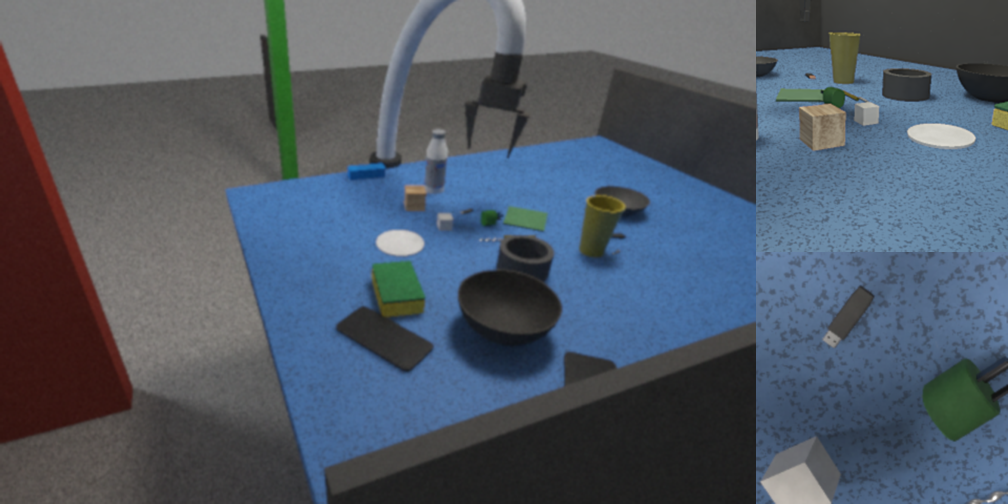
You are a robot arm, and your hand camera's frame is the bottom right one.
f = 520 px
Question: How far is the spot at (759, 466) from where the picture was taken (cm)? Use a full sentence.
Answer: Along the camera's viewing axis, the spot at (759, 466) is 30.4 centimeters out.

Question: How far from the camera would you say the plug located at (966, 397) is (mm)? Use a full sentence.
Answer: The distance between the lens and the plug located at (966, 397) is 237 millimeters.

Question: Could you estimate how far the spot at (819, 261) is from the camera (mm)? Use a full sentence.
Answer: Seen from the camera, the spot at (819, 261) lies at a depth of 254 millimeters.

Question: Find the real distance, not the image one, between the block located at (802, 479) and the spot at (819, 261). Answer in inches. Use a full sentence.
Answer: The 3D distance between the block located at (802, 479) and the spot at (819, 261) comes to 4.4 inches.

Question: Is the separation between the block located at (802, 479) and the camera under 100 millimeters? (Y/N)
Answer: N

